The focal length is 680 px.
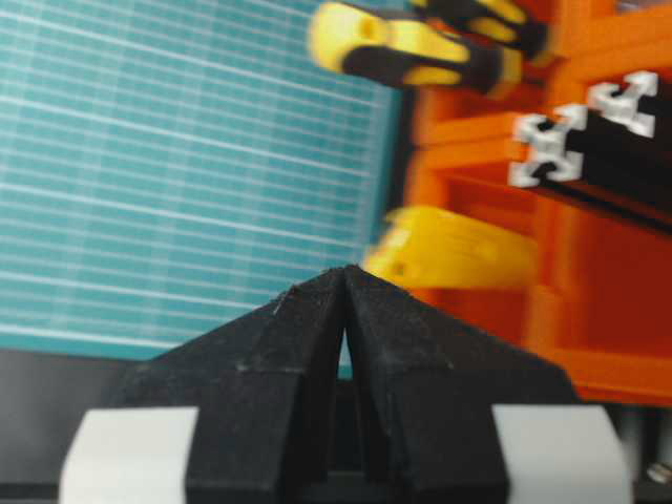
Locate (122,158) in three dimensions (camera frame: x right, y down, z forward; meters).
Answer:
(-0.125, -0.062, 0.408)

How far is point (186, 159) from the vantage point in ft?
1.372

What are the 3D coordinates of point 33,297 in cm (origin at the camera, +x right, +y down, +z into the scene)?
(-16.9, 2.0, 38.7)

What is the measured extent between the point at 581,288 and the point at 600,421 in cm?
14.8

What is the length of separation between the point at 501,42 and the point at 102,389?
0.945 ft

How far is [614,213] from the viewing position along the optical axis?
0.197 m

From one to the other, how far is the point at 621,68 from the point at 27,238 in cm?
32.1

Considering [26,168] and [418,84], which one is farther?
[26,168]

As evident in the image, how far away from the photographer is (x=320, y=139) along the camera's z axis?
44.1 cm

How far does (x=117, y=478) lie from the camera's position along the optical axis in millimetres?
65

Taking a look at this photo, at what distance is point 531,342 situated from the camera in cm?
21.1

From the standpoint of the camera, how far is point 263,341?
98 mm

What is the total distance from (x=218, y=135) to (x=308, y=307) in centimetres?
32.5

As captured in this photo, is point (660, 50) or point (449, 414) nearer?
point (449, 414)

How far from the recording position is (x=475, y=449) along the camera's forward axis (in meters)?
0.070

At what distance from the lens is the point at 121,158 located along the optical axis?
1.337 feet

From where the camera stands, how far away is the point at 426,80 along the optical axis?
278mm

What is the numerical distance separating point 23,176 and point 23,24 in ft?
0.293

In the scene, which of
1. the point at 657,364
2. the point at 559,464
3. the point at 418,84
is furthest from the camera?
the point at 418,84

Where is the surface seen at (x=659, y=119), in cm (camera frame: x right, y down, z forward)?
(9.4, -4.1, 19.5)

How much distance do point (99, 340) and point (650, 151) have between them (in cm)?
31.1

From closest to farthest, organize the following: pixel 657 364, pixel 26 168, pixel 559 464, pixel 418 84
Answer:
pixel 559 464 < pixel 657 364 < pixel 418 84 < pixel 26 168

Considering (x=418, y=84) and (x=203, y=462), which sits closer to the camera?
(x=203, y=462)
